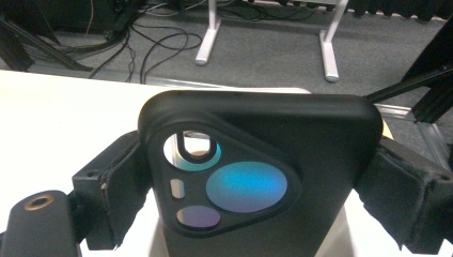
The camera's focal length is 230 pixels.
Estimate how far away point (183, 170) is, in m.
0.081
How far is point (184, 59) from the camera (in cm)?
137.8
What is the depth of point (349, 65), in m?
1.395
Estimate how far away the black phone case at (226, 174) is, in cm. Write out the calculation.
Real size ≈ 7.3 cm
Edges: (152, 174), (360, 174)
Size in pixels = 360 - 152 = 208 px
Distance = focal length * real size / size in pixels = 230 * 7.3 / 208 = 8.1 cm
